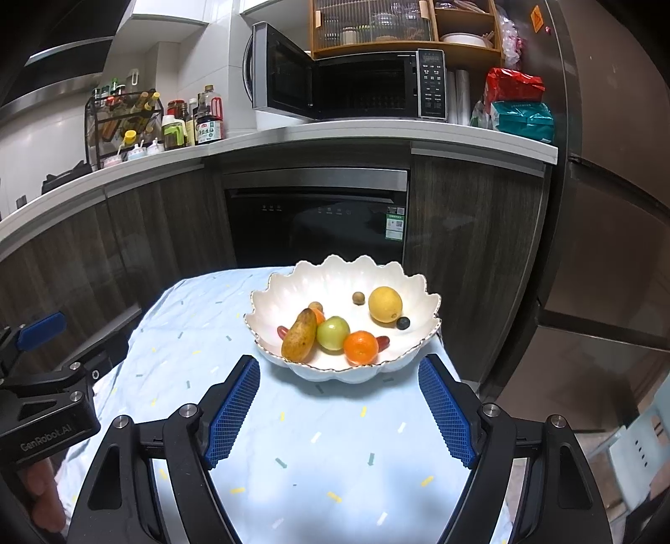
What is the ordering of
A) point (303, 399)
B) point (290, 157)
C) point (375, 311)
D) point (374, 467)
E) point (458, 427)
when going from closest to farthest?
point (458, 427) < point (374, 467) < point (303, 399) < point (375, 311) < point (290, 157)

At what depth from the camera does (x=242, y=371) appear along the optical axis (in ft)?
0.324

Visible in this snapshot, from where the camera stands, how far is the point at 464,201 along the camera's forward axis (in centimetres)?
50.3

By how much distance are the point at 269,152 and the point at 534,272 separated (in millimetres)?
756

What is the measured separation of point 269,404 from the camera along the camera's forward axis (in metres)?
0.291

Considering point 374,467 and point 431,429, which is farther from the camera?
point 431,429

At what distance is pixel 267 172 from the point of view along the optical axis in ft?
2.155

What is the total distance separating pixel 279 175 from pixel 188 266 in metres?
0.413

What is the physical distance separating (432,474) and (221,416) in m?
0.235

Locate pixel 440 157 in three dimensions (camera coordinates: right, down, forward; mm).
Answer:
(218, -282, 474)

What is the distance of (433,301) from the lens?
0.364 metres

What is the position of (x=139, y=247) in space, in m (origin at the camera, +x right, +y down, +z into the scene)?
(-0.551, -0.114, 0.549)

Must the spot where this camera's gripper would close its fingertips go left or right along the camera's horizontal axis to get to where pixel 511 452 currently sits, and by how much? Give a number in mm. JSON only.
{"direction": "right", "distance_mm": 49}

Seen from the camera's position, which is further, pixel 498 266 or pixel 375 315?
pixel 498 266

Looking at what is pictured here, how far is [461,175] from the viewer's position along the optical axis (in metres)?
0.475

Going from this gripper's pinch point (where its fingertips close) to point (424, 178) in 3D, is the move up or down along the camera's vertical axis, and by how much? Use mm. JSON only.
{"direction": "up", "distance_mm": 280}

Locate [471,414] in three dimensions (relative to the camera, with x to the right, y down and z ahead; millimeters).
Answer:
(45, 43, 71)

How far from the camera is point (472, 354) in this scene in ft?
2.255

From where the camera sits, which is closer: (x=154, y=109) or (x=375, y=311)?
(x=375, y=311)

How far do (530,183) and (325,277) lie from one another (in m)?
0.489

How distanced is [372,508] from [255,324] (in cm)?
27.7

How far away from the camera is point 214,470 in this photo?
0.204 meters

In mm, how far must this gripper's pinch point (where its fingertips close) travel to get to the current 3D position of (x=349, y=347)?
200

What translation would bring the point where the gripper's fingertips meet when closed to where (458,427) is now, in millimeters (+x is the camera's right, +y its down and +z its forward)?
(39, 10, -58)

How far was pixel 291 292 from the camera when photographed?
450 millimetres

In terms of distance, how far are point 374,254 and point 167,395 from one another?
0.560 m

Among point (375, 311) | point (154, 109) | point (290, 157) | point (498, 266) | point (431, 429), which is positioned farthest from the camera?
point (154, 109)
